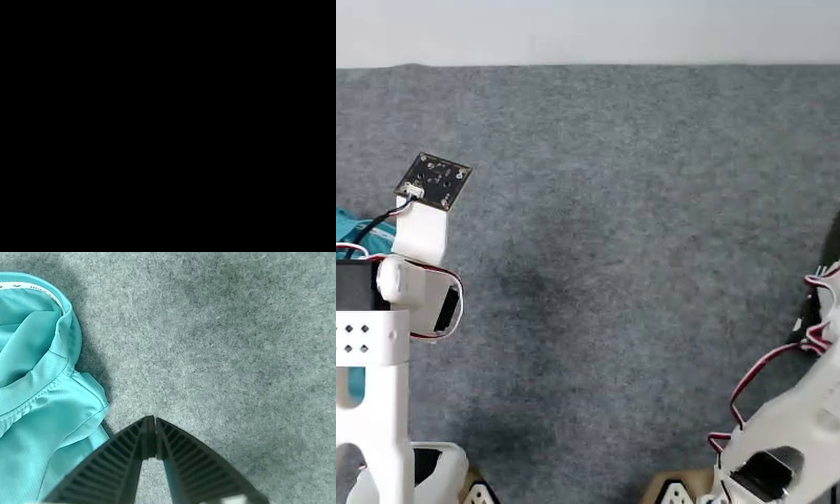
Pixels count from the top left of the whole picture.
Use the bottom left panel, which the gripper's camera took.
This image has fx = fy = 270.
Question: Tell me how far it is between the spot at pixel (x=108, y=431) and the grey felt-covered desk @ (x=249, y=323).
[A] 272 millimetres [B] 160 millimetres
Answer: [B]

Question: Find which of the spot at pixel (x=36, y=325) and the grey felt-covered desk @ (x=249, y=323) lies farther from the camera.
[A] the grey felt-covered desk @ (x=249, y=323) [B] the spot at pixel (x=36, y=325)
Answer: [A]

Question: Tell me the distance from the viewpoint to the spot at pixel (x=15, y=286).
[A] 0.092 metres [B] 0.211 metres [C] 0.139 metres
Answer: [B]

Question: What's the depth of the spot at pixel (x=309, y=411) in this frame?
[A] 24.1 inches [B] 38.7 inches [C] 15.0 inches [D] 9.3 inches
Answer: [D]

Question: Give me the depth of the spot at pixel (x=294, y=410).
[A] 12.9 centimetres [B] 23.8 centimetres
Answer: [B]

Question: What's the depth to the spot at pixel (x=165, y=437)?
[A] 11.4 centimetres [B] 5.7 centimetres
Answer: [A]

